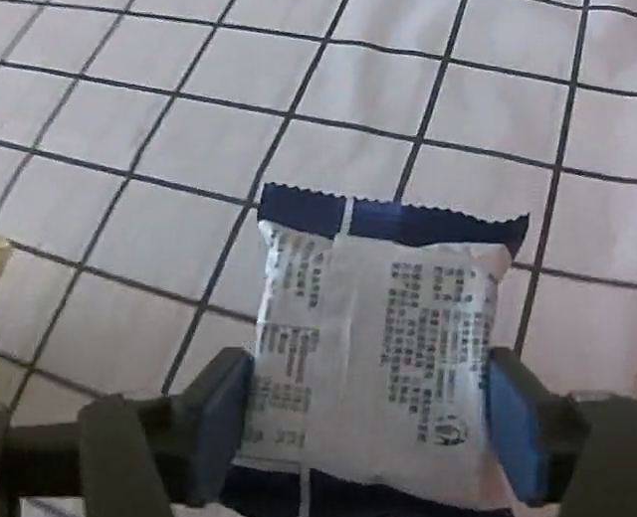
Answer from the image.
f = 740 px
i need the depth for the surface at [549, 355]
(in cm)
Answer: 20.2
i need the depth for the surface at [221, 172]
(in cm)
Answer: 25.1
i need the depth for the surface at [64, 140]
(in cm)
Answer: 27.0
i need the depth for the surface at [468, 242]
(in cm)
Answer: 14.7
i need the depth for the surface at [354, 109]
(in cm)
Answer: 25.5
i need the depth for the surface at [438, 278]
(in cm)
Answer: 14.3
